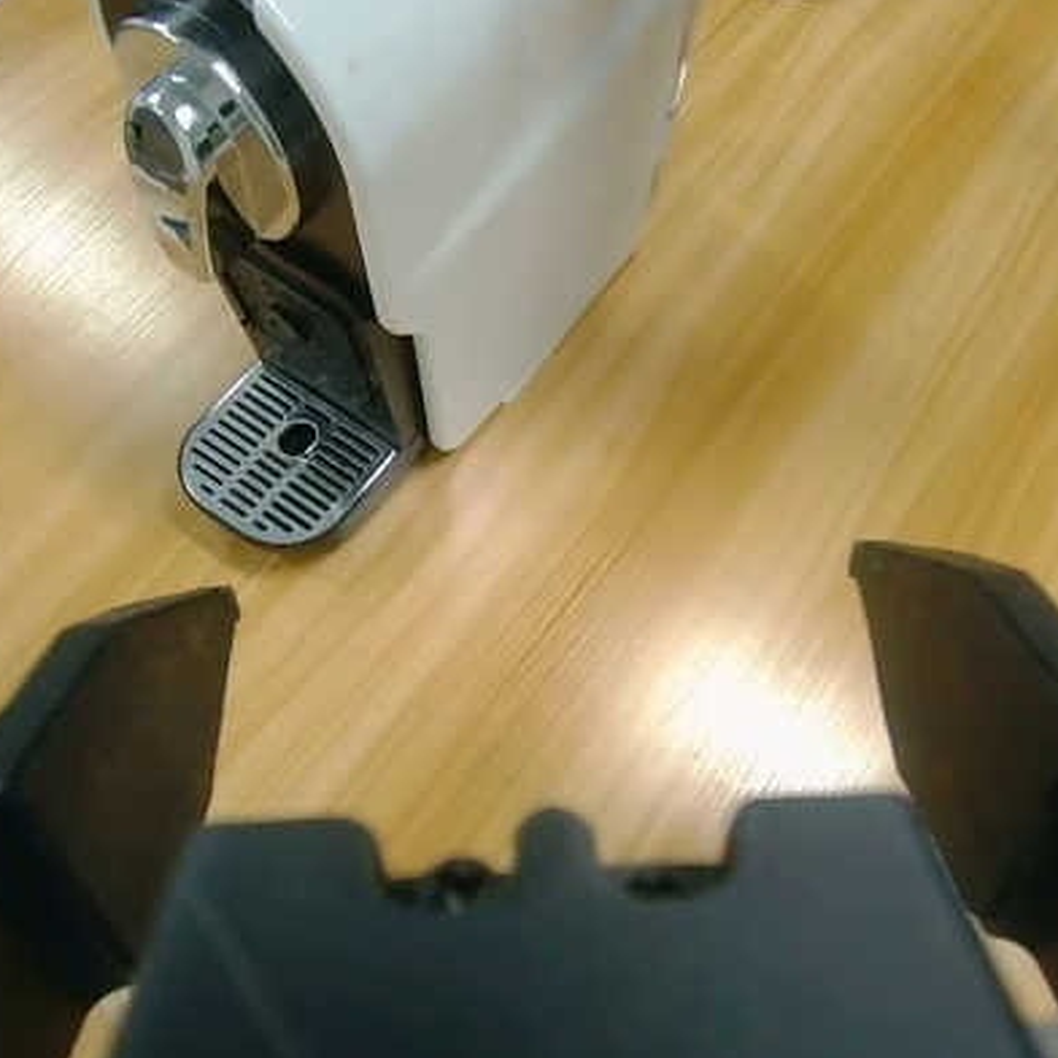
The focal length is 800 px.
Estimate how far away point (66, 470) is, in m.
0.386
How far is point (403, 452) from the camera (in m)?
0.374
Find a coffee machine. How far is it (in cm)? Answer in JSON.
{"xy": [398, 144], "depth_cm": 23.1}
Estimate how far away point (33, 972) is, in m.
0.079
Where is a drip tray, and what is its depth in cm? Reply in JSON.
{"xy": [279, 462], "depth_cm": 36.9}
